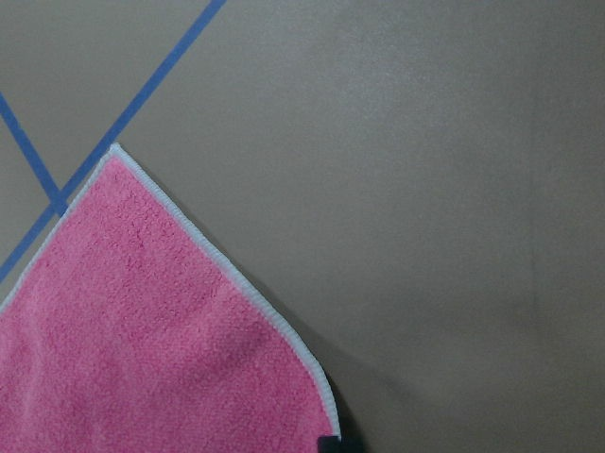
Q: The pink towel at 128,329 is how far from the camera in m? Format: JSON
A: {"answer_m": 0.235}
